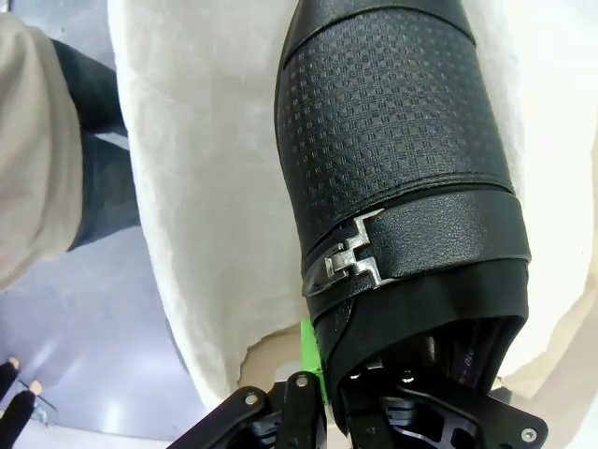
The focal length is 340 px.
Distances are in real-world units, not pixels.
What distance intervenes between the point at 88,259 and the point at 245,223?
1340 mm

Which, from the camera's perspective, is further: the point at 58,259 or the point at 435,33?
the point at 58,259

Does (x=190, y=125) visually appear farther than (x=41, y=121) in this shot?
No

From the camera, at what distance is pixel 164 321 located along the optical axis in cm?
137.5

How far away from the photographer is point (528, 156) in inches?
6.13

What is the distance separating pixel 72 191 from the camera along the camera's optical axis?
0.361 meters

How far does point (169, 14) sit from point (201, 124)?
0.070 meters

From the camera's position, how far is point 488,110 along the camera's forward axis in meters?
0.105

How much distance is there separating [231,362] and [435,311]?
0.180 m

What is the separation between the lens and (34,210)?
0.958 ft

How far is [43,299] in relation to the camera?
134.7 cm

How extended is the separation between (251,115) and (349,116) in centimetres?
17.2

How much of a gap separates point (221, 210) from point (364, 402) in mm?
160

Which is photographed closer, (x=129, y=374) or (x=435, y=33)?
(x=435, y=33)

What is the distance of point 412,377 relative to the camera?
9.6cm

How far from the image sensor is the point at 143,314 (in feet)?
4.477

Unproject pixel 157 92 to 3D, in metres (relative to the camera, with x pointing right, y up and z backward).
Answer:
(-0.073, 0.070, -0.151)

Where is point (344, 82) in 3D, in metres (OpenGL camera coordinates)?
(0.014, 0.050, -0.106)

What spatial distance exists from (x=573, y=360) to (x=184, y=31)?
60.4cm

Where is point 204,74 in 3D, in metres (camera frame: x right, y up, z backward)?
(-0.062, 0.100, -0.195)

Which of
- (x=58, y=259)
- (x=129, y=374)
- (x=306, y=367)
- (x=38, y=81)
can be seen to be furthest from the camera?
(x=129, y=374)

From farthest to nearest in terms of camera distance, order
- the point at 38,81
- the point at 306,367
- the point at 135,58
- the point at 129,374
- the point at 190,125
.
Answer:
the point at 129,374, the point at 38,81, the point at 190,125, the point at 135,58, the point at 306,367

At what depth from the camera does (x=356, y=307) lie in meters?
0.099
